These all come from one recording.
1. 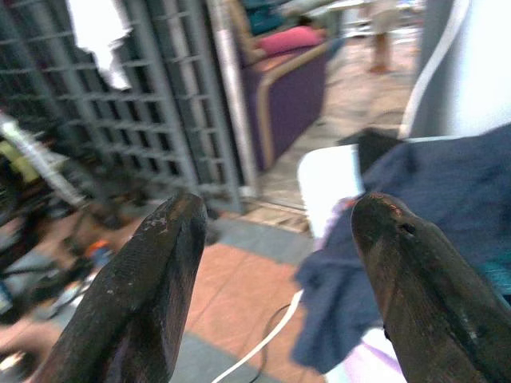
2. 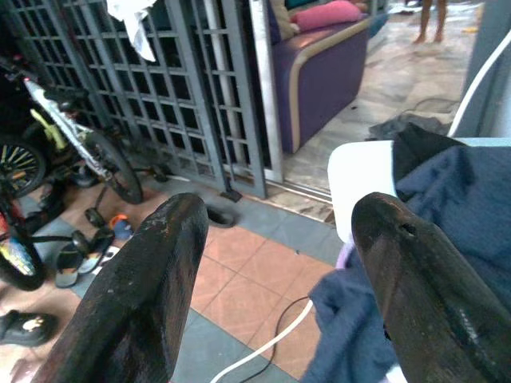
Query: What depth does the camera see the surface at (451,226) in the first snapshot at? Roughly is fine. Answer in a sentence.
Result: The distance from the camera to the surface at (451,226) in the first snapshot is 10 inches.
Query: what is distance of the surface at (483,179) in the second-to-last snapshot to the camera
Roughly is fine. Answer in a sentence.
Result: The image puts the surface at (483,179) in the second-to-last snapshot at a depth of 11 inches.
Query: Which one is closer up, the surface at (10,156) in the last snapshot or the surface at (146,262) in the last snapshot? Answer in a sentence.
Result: When the surface at (10,156) in the last snapshot and the surface at (146,262) in the last snapshot are compared by distance to the camera, the closer is the surface at (146,262) in the last snapshot.
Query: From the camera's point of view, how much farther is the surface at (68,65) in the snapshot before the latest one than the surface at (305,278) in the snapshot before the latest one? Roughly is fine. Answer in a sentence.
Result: Seen from the camera, the surface at (68,65) in the snapshot before the latest one lies further off than the surface at (305,278) in the snapshot before the latest one by about 38 inches.
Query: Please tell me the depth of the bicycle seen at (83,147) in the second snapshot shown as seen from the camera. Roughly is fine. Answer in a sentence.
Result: From where the picture was taken, the bicycle seen at (83,147) in the second snapshot shown is about 54 inches away.
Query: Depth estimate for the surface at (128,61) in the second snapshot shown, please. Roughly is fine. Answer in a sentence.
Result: Relative to the camera, the surface at (128,61) in the second snapshot shown sits at a depth of 51 inches.
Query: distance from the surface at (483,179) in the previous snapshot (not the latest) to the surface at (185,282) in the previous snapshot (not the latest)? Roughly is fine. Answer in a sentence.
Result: Between the surface at (483,179) in the previous snapshot (not the latest) and the surface at (185,282) in the previous snapshot (not the latest), the distance is 11 inches.
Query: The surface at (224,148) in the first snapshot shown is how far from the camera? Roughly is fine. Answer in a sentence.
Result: From the lens, the surface at (224,148) in the first snapshot shown is about 46 inches away.
